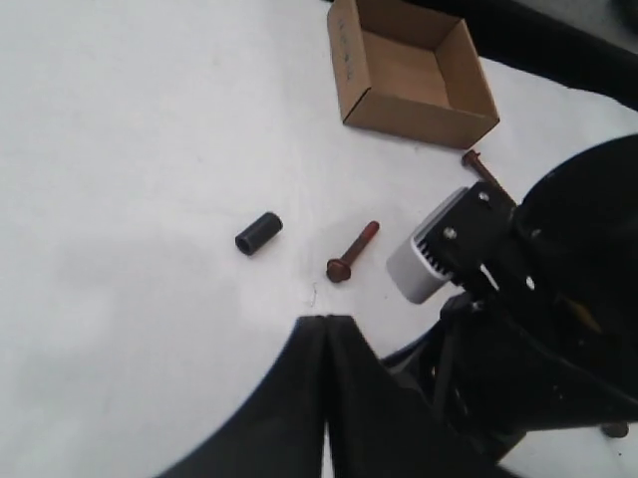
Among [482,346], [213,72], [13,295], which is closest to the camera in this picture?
[482,346]

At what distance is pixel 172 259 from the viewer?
0.33 meters

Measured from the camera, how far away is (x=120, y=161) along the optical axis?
350 mm

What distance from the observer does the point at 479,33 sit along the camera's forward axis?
66.2 cm

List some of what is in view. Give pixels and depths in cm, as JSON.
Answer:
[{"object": "loose bolt", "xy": [354, 252], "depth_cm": 38.5}, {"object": "black sleeve", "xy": [260, 232], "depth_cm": 35.2}]

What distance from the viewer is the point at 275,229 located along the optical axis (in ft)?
1.19

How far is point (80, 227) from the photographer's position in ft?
1.03

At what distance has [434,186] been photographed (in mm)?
476

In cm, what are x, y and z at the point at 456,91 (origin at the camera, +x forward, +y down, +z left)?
(54.1, -13.9, -14.9)

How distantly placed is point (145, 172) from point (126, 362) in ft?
0.44

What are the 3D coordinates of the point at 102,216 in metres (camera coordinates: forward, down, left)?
(0.325, -0.001, 0.143)

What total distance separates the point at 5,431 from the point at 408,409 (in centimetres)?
25.5

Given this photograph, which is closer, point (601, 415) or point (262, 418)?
point (262, 418)

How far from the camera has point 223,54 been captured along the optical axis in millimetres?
446

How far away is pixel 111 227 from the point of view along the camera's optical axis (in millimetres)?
324

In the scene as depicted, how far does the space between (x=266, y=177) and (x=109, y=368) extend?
0.18m

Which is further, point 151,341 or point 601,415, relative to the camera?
point 151,341

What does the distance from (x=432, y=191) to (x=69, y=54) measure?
328 millimetres
